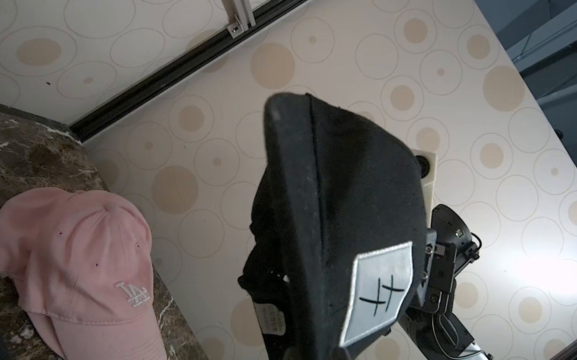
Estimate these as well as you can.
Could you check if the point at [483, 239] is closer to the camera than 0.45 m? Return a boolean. false
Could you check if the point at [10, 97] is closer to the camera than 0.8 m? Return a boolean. true
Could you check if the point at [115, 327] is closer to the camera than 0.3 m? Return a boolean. false
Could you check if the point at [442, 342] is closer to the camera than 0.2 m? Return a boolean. false
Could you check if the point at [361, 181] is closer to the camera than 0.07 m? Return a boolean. false
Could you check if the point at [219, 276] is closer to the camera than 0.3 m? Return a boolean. false
